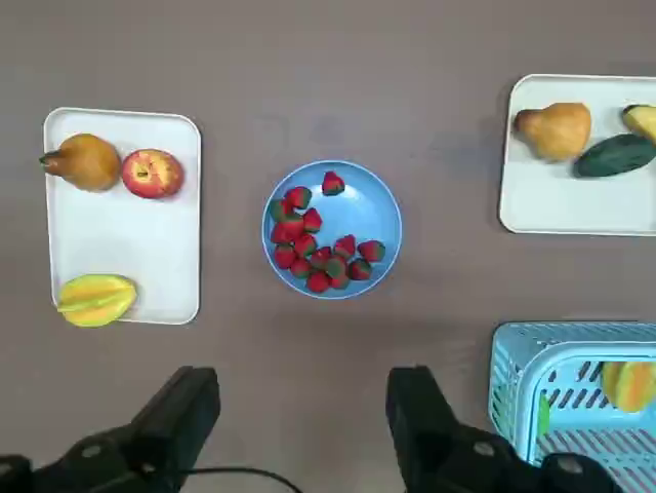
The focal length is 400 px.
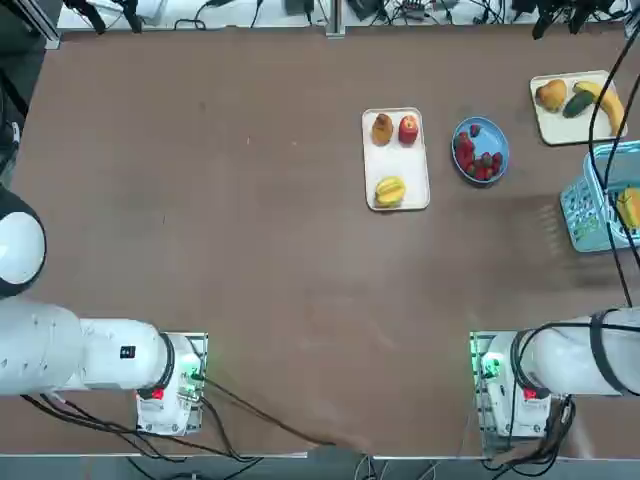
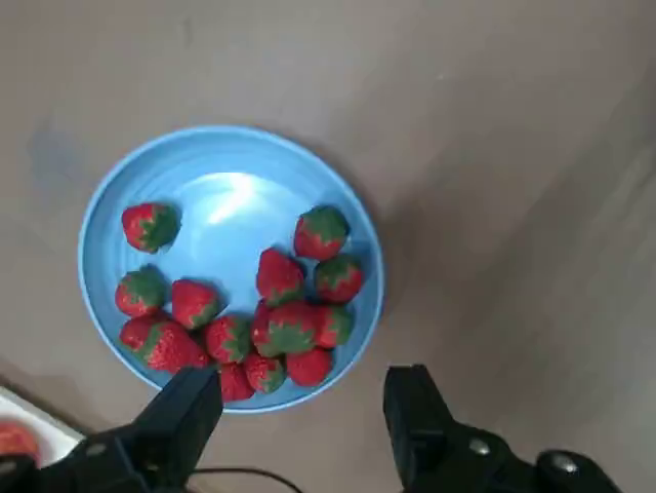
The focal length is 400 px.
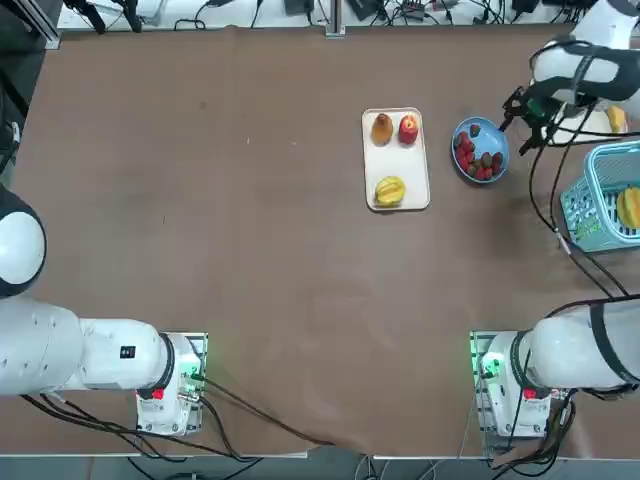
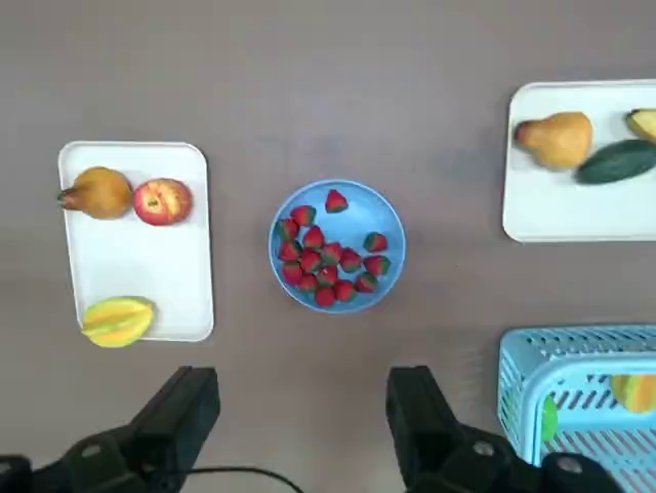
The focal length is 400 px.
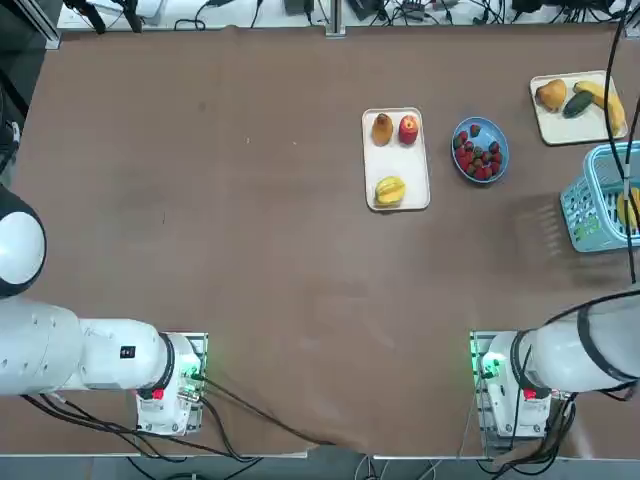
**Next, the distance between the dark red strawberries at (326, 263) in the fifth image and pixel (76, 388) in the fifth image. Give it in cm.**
About 48.6 cm.

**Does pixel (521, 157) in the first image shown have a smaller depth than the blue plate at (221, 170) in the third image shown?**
No.

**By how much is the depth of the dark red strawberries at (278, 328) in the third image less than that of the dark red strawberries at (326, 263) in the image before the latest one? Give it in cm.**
34.7 cm.

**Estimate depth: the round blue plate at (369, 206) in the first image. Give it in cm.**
About 57.6 cm.

